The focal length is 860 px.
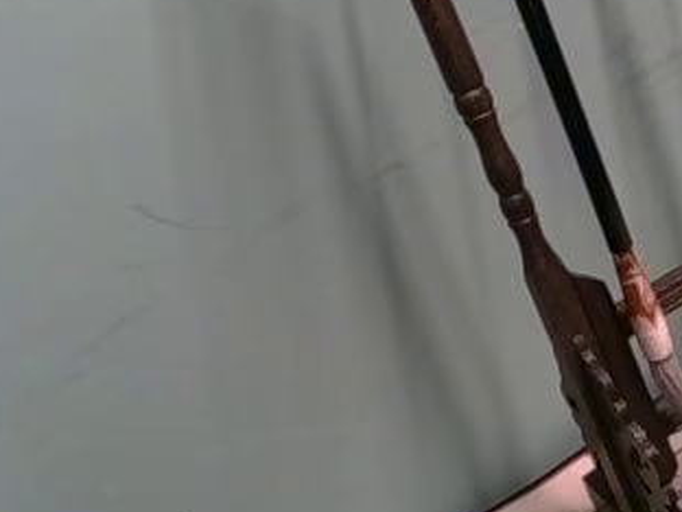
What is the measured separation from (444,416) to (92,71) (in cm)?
18.5

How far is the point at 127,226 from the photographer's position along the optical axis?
32.3 centimetres

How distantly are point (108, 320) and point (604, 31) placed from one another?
21.6 cm

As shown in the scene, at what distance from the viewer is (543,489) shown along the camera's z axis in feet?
1.060

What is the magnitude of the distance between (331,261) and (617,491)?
0.139 m

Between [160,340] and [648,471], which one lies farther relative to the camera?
[160,340]

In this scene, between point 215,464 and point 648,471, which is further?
point 215,464

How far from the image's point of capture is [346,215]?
33.6 cm

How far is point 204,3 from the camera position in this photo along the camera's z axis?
1.024ft

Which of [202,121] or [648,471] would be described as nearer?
[648,471]

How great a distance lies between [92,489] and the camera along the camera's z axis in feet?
1.107

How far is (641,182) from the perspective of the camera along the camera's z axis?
0.335 meters

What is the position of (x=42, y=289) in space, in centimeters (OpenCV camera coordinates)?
(-10.3, 1.1, 32.3)

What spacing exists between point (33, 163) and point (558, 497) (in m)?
0.220

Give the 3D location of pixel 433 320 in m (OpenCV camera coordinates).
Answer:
(0.037, 0.025, 0.343)

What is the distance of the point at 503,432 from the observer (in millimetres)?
353

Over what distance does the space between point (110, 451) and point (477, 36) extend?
20.3 cm

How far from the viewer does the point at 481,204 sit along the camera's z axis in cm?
33.6

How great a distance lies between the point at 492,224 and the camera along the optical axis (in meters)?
0.338

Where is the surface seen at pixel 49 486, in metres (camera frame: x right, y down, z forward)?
(-0.102, 0.081, 0.336)

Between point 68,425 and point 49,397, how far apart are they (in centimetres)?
1.3
